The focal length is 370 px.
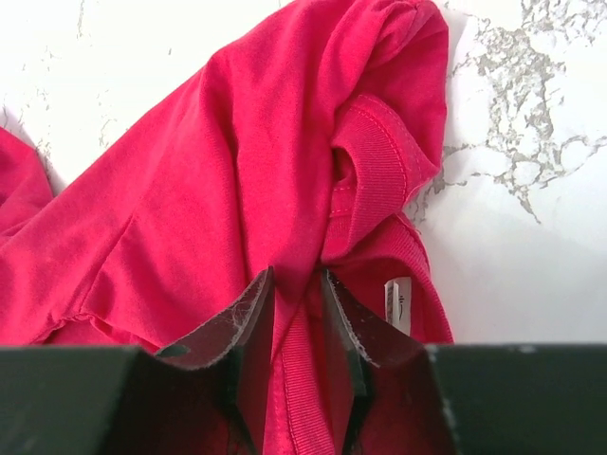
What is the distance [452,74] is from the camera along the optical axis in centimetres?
14.9

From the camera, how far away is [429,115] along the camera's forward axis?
0.469ft

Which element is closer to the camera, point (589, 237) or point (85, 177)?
point (589, 237)

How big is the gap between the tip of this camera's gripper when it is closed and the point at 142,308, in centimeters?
6.5

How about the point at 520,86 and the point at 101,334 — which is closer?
the point at 520,86

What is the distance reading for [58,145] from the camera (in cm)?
23.0

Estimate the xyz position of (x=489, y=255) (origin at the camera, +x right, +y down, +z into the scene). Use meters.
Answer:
(0.072, 0.010, 0.141)

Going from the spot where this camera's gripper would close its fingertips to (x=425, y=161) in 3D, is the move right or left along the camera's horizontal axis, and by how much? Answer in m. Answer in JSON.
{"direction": "right", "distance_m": 0.045}

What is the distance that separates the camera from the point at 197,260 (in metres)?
0.15

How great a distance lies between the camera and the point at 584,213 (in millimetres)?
130

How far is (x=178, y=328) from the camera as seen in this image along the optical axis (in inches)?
5.96

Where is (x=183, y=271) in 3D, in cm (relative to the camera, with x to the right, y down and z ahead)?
(-5.0, 1.8, 15.5)

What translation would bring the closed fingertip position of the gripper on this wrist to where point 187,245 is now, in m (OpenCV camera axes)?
(-0.046, -0.013, 0.006)

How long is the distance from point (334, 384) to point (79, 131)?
0.705 ft

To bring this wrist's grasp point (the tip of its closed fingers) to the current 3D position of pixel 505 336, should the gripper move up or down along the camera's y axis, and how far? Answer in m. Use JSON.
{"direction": "down", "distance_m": 0.020}

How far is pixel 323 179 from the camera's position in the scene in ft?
0.45

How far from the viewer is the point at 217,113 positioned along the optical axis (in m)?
0.14

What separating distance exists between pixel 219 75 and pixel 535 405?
0.14 meters

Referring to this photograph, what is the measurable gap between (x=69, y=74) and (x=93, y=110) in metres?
0.03

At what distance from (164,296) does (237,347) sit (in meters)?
0.09

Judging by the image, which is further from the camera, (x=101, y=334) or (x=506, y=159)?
(x=101, y=334)

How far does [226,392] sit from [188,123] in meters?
0.12

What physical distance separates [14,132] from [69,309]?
6.52 inches

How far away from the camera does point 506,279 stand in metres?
0.14

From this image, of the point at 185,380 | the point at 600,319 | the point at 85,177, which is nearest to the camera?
the point at 185,380

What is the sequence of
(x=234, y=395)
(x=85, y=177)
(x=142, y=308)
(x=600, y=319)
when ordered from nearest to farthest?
1. (x=234, y=395)
2. (x=600, y=319)
3. (x=142, y=308)
4. (x=85, y=177)

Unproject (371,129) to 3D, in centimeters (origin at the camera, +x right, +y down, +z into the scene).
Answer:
(2.5, -3.5, 13.1)
